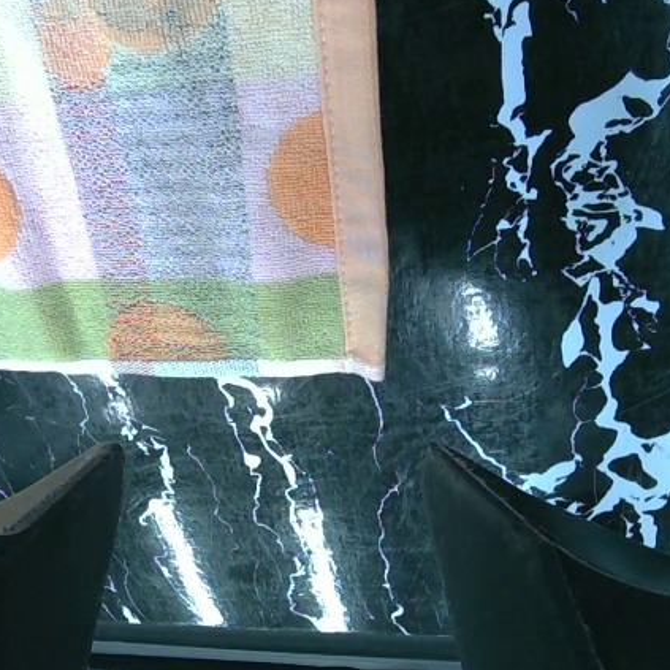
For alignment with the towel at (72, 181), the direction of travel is left.
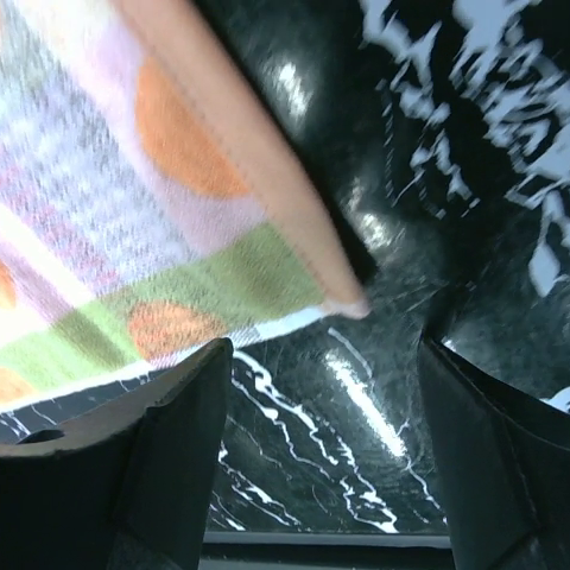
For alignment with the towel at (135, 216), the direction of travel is left.
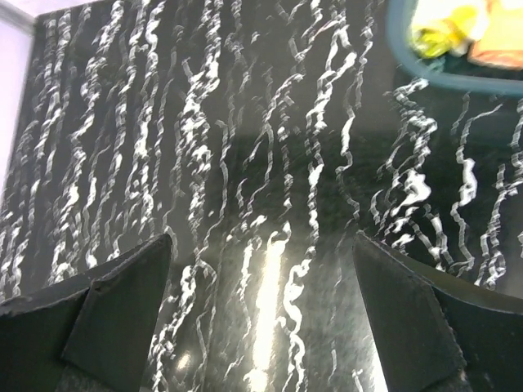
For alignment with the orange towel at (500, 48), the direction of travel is right.
